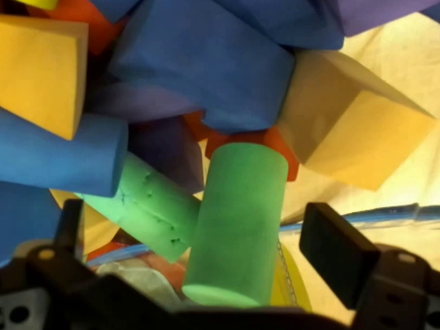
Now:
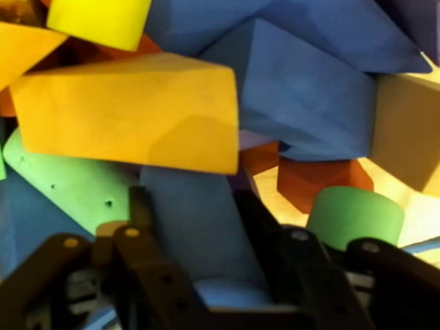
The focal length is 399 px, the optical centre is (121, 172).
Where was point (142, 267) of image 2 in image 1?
on the gripper
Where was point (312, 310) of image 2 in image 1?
on the gripper
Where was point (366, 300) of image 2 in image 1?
on the gripper
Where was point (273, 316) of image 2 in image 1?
on the gripper
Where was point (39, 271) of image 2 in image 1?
on the gripper
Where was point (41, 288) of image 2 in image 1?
on the gripper
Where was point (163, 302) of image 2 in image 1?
on the gripper
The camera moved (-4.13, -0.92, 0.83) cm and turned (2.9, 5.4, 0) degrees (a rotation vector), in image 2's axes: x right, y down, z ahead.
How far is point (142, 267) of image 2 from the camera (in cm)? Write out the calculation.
Same point in image 1: it moves with the camera, so can't triangulate
Depth ≈ 10.1 cm
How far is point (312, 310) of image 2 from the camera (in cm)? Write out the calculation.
Same point in image 1: it moves with the camera, so can't triangulate
Depth ≈ 8.6 cm
